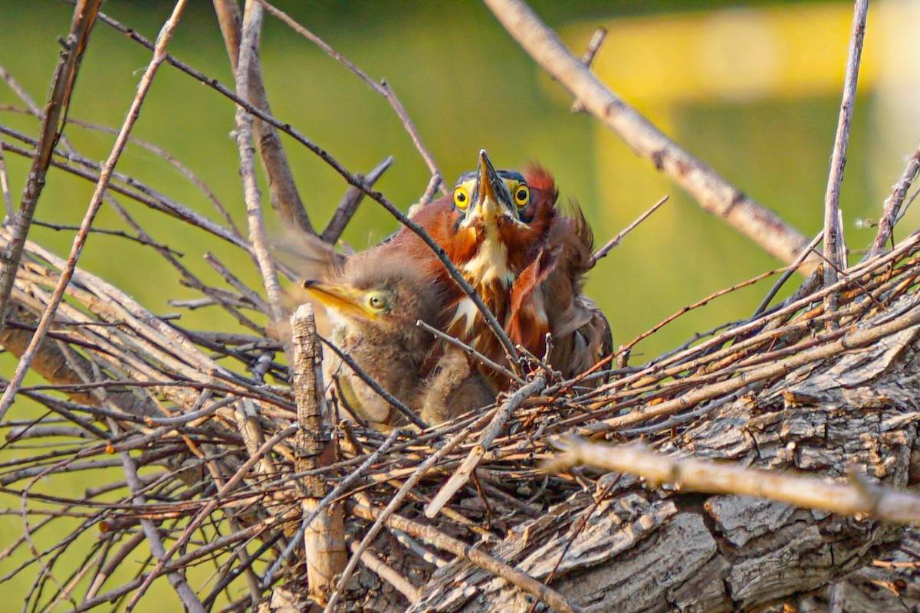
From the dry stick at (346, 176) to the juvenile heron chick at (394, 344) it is 24.5 cm.
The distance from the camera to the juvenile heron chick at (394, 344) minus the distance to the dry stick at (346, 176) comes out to 23.4 cm.
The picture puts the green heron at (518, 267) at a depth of 85.7 cm.
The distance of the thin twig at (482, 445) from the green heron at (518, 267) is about 27.5 cm.
